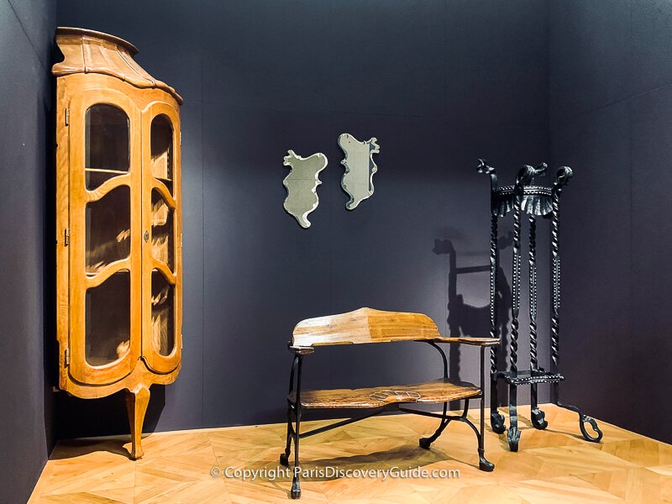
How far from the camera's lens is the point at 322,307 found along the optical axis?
4348mm

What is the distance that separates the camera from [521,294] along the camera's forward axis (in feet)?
15.7

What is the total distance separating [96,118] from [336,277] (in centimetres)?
192

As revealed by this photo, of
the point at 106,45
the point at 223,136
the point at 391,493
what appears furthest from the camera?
the point at 223,136

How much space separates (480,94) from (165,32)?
2.37m

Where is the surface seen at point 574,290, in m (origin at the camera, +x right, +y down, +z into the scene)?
(1.81, 0.29, 4.62)

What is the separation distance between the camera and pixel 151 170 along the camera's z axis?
11.6ft

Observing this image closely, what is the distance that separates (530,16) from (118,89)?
3271 mm

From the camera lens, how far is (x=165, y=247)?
144 inches

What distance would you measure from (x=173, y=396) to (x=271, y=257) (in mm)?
1142

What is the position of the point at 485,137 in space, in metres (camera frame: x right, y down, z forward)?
(1.16, -0.89, 4.73)

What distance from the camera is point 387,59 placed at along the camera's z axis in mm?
4535

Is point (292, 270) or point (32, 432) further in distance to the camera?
point (292, 270)

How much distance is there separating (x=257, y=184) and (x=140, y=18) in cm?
133

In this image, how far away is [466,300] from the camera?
4.64 meters

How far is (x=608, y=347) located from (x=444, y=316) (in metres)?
1.15

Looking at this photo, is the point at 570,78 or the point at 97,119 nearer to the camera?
the point at 97,119

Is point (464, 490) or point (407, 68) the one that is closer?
point (464, 490)

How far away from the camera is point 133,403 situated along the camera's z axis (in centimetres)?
343

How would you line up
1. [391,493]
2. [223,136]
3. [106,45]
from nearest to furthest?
[391,493]
[106,45]
[223,136]

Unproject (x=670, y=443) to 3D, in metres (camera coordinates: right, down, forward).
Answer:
(2.05, 1.18, 3.74)

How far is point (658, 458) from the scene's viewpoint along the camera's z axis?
11.6 ft

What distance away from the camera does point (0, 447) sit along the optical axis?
2.32 m
